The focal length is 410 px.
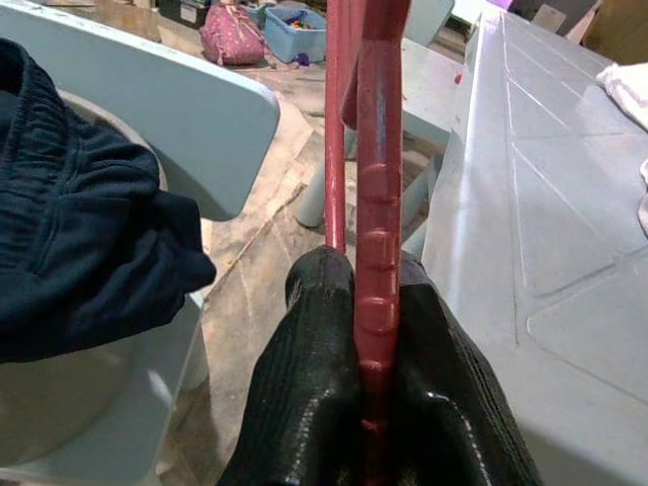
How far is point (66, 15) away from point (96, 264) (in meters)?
0.284

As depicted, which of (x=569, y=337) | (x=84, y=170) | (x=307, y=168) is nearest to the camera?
(x=569, y=337)

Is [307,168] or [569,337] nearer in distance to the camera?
[569,337]

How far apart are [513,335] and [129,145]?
29.9 centimetres

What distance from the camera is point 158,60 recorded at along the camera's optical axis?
1.288ft

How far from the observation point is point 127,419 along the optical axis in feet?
1.588

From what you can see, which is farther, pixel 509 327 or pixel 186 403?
pixel 186 403

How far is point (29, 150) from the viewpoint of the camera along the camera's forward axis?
27.4cm

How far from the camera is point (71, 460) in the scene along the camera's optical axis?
447mm

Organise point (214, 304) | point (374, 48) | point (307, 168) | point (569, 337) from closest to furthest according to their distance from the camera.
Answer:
point (374, 48)
point (569, 337)
point (214, 304)
point (307, 168)

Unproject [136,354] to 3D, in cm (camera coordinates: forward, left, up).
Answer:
(52.0, 24.5, -14.8)

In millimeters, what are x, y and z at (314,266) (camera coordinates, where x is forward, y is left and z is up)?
(78, 2, -5)

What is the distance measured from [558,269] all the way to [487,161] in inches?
3.29

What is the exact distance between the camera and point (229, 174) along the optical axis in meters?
0.462

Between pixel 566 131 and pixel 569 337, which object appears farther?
pixel 566 131

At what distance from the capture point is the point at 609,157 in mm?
304

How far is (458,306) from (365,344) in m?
0.094

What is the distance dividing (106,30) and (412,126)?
2.246 ft

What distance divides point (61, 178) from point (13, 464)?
1.127 ft

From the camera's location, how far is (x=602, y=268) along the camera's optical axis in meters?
0.191

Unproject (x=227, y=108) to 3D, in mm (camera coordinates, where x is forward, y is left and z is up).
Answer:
(419, 102, 136)

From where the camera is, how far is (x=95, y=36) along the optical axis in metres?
0.382

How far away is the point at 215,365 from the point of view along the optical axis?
0.856 m
